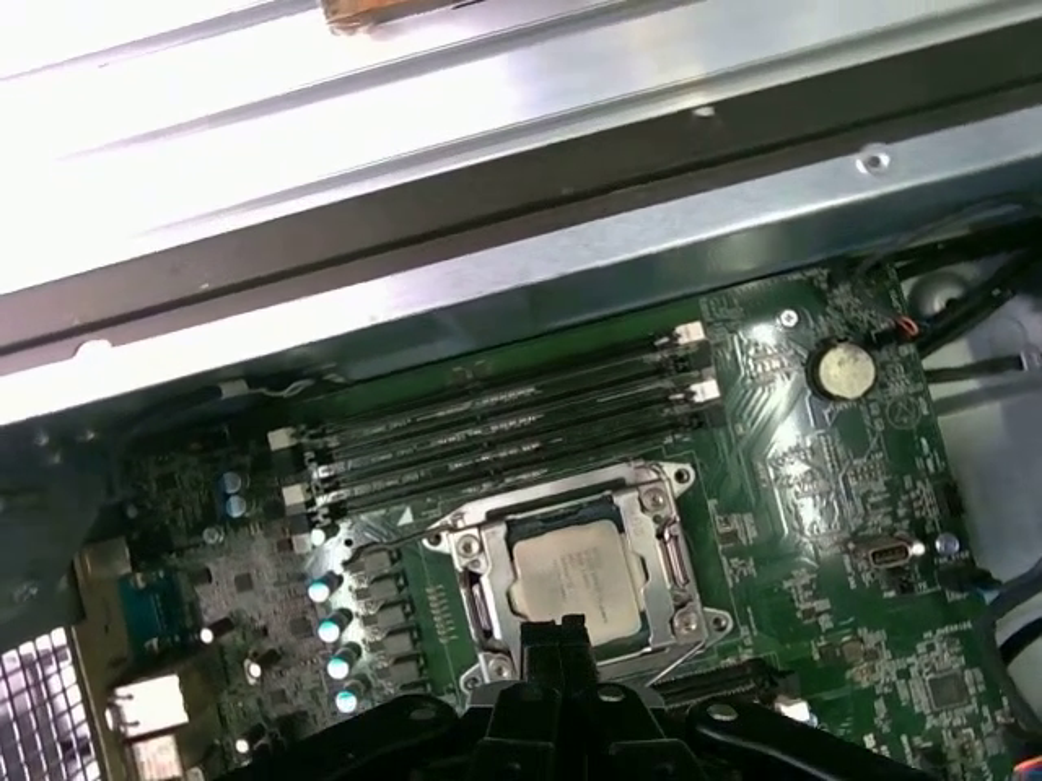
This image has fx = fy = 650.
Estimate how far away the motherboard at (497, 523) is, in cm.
23.8
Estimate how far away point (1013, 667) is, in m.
0.246
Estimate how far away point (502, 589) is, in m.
0.232
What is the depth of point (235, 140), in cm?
26.8
